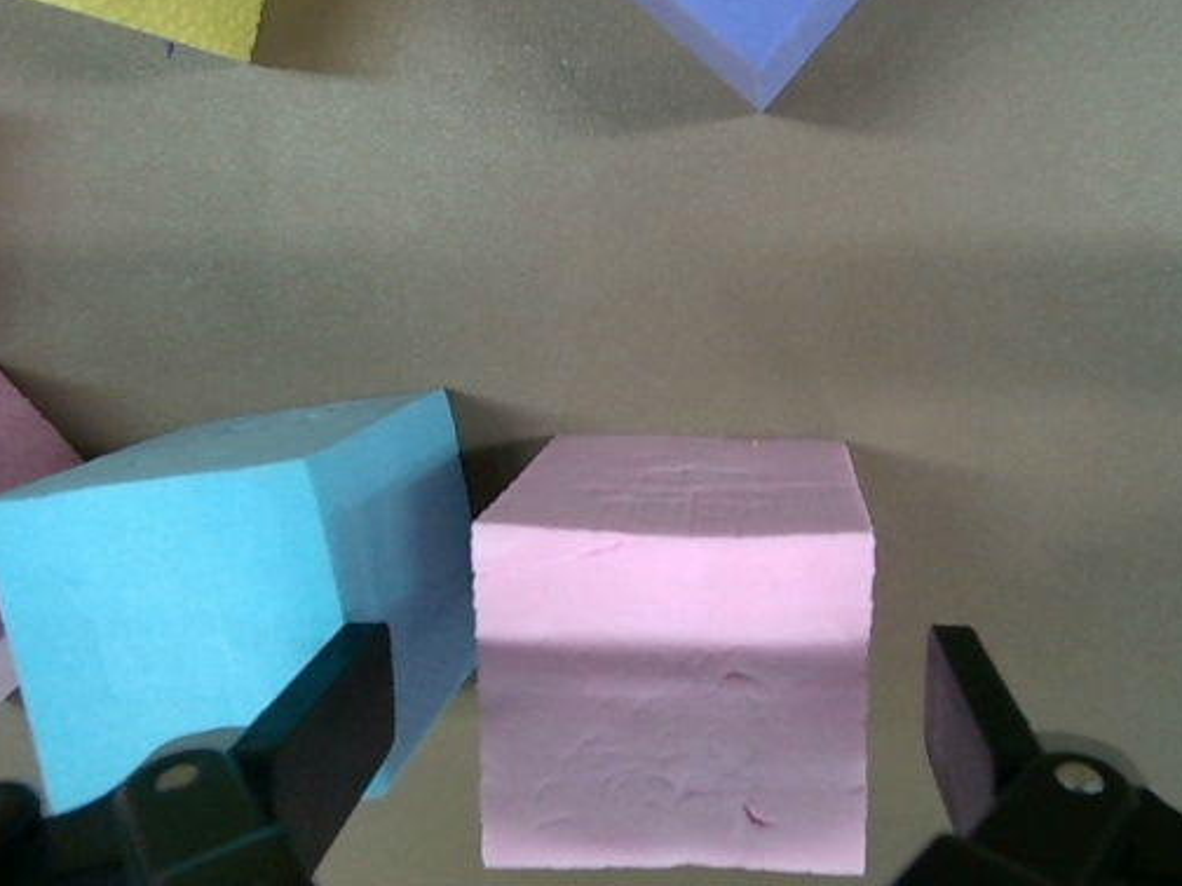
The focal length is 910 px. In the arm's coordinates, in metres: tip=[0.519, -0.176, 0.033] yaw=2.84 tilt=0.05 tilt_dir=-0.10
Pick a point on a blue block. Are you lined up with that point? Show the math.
Blue block: at (174, 575)
Where the gripper would land: (658, 676)
Error right in the image ≈ -0.077 m
Error up in the image ≈ 0.025 m
Image right, in the arm's axes = (cos(yaw), sin(yaw)) = (cos(2.84), sin(2.84)) = (-0.955, 0.297)
Image up, in the arm's axes = (-sin(yaw), cos(yaw)) = (-0.297, -0.955)
Move = error right * image right + error up * image up = -0.077 * (-0.955, 0.297) + 0.025 * (-0.297, -0.955) = (0.066, -0.047) m
Target = tip + move = (0.519, -0.176) + (0.066, -0.047) = (0.585, -0.223) m
Distance to move = sqrt(0.066^2 + (-0.047)^2) = 0.081 m
Lined up (within 0.02 m)? 0.081 >= 0.02, so no
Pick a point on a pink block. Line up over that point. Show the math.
Pink block: at (674, 587)
Where the gripper would land: (658, 676)
Error right in the image ≈ 0.005 m
Error up in the image ≈ 0.025 m
Image right, in the arm's axes = (cos(yaw), sin(yaw)) = (cos(2.84), sin(2.84)) = (-0.955, 0.297)
Image up, in the arm's axes = (-sin(yaw), cos(yaw)) = (-0.297, -0.955)
Move = error right * image right + error up * image up = 0.005 * (-0.955, 0.297) + 0.025 * (-0.297, -0.955) = (-0.012, -0.022) m
Target = tip + move = (0.519, -0.176) + (-0.012, -0.022) = (0.507, -0.198) m
Distance to move = sqrt((-0.012)^2 + (-0.022)^2) = 0.025 m
Already lined up (within 0.02 m)? 0.025 >= 0.02, so no
